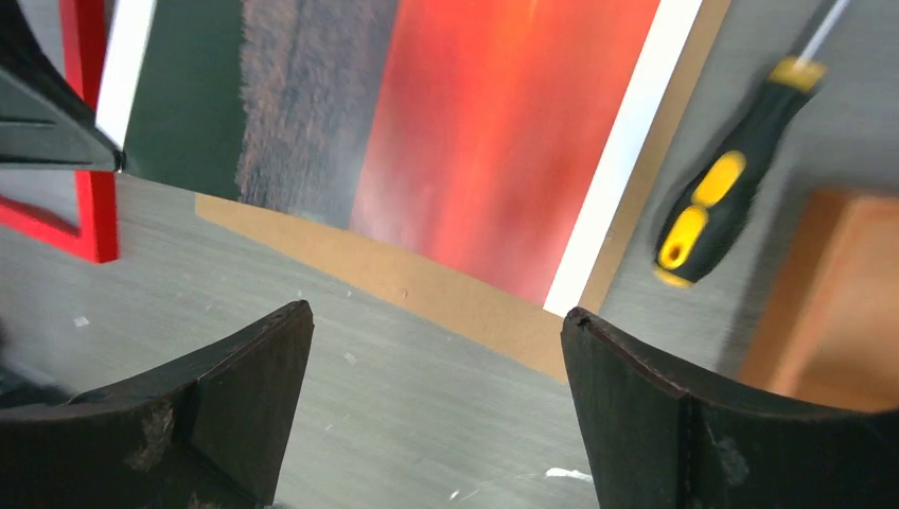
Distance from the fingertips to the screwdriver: 131 mm.
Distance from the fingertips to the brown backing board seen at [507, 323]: 134 mm.
